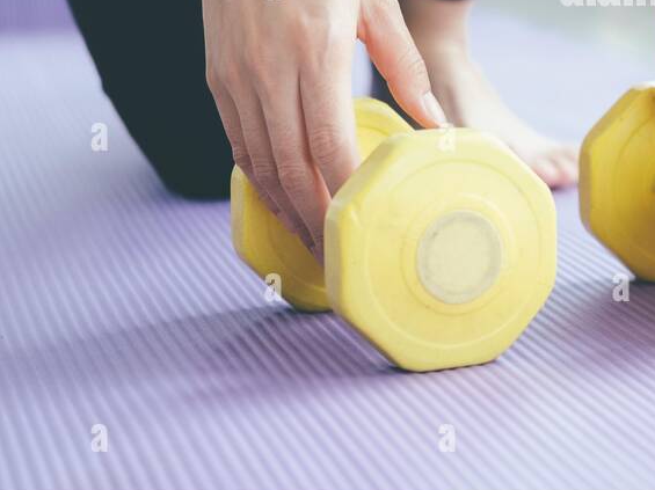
[request] Width of the octagonal dumbbell weight at (x=417, y=245) please. Give it in millimeters. Roughly is fine.
[reply] 111
[request] distance camera the octagonal dumbbell weight at (x=417, y=245)
Give it in millimeters. Roughly is fine.
[reply] 1147
